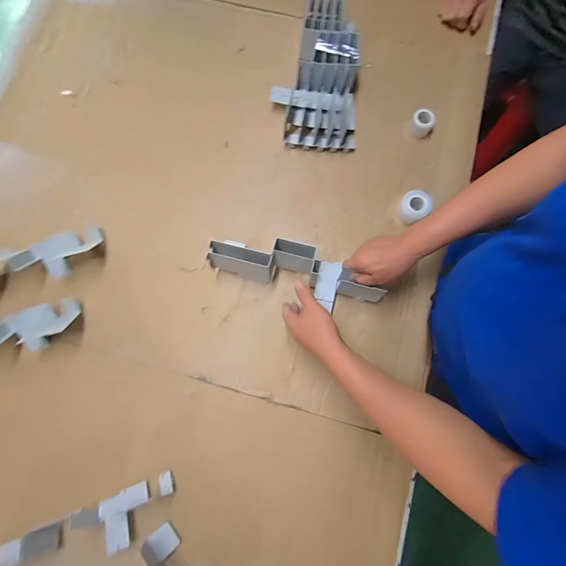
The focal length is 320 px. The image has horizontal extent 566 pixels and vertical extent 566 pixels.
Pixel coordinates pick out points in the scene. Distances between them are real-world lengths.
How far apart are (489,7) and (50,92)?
1023mm

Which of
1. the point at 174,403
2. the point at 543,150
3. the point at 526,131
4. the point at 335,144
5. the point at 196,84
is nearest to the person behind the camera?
the point at 543,150

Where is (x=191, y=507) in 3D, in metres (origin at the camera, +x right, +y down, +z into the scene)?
(-0.165, 0.408, 0.582)

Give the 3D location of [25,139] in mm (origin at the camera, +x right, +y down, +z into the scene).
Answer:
(-576, -322, 730)

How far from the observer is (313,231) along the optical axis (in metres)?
0.666

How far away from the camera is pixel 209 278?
0.647 metres

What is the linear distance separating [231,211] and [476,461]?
1.874 ft

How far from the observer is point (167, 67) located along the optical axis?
30.97 inches

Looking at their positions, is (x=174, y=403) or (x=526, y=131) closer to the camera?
(x=174, y=403)

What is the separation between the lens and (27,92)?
0.759m

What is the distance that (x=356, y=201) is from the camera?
68.1 centimetres

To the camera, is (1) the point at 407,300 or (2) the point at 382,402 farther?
(1) the point at 407,300

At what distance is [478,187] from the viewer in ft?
1.410

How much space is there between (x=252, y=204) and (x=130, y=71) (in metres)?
0.455

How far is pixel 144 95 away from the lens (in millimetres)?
766

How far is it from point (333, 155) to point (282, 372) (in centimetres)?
46.6

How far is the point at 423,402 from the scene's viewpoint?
381 mm

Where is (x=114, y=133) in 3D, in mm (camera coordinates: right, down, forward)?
(-382, -339, 735)

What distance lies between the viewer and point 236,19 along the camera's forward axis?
2.533 ft

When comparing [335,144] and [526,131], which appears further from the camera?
[526,131]

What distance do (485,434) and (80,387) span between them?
0.705 m

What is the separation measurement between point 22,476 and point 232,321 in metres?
0.468

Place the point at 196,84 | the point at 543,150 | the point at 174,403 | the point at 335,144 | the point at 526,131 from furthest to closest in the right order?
the point at 526,131 → the point at 196,84 → the point at 335,144 → the point at 174,403 → the point at 543,150
